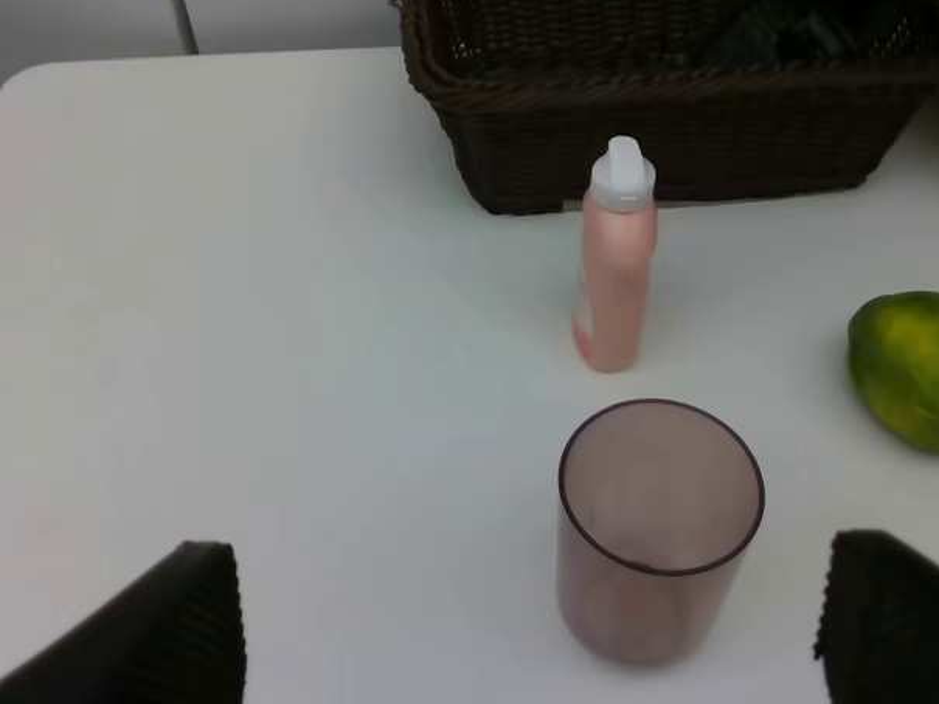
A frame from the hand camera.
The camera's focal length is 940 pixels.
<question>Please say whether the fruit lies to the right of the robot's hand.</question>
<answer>yep</answer>
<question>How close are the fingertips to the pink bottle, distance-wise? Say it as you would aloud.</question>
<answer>thirty centimetres</answer>
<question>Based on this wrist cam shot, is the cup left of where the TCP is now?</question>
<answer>nope</answer>
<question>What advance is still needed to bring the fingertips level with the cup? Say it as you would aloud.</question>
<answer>twenty-one centimetres</answer>
